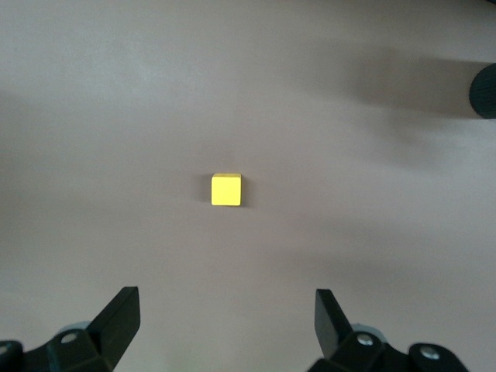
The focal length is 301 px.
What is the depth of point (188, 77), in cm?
53.1
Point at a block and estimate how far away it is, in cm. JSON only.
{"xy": [227, 190], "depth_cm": 51.2}
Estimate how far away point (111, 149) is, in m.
0.56
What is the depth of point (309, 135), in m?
0.54
